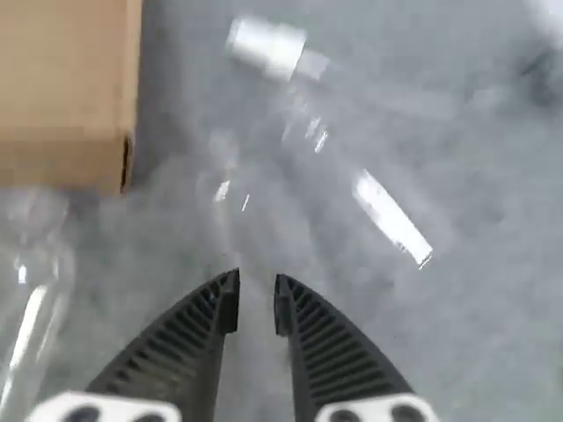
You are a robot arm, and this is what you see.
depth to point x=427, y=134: 25 cm
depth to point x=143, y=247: 17 cm
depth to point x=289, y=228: 19 cm
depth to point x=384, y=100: 25 cm
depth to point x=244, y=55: 22 cm
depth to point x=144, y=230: 17 cm
